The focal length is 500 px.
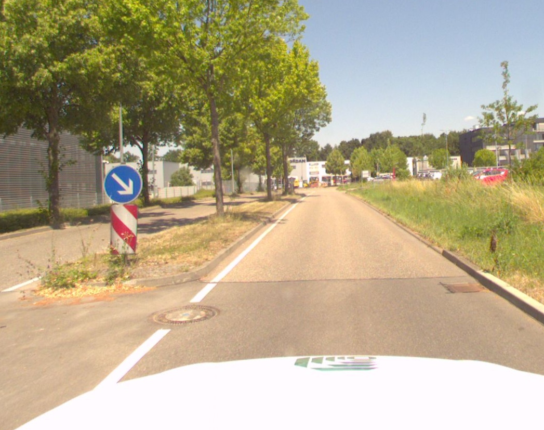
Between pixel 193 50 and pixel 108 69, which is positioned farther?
pixel 108 69

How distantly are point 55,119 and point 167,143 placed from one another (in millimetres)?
12059

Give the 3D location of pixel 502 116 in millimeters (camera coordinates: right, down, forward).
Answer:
(7428, -3085, 15141)

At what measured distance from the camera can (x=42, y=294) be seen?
7366mm

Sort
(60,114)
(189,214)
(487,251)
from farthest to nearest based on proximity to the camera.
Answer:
(189,214) → (60,114) → (487,251)

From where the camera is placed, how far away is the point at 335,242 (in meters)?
11.1

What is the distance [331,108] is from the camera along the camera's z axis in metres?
41.6

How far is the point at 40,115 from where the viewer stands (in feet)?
57.1

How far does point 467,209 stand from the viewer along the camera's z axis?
1257 cm

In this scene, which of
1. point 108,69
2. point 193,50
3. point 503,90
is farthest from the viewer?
point 108,69

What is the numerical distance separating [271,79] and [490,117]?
45.3 ft

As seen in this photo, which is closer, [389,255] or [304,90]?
[389,255]

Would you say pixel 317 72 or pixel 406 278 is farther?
pixel 317 72

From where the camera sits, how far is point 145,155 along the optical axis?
27.6 metres

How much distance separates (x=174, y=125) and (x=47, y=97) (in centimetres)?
895

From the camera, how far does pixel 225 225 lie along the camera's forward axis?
14.3m

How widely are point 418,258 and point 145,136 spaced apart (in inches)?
854

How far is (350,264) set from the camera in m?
8.31

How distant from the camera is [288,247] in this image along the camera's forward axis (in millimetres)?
10812

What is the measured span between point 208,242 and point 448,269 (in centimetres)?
552

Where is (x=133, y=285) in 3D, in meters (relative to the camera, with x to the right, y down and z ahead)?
(-1.88, 0.94, 7.49)

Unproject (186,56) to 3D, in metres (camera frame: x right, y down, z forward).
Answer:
(-2.21, -4.18, 13.45)

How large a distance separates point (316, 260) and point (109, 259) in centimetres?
341
